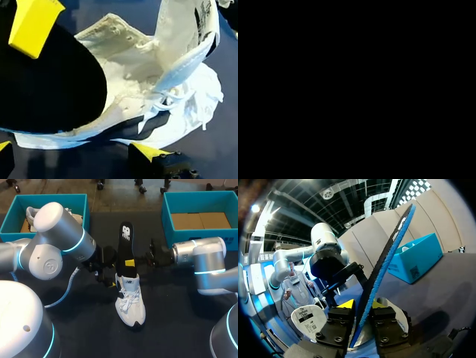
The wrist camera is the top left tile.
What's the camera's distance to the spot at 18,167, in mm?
roughly 153 mm

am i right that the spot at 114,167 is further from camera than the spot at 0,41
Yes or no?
yes

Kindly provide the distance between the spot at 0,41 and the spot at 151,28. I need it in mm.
roughly 281 mm

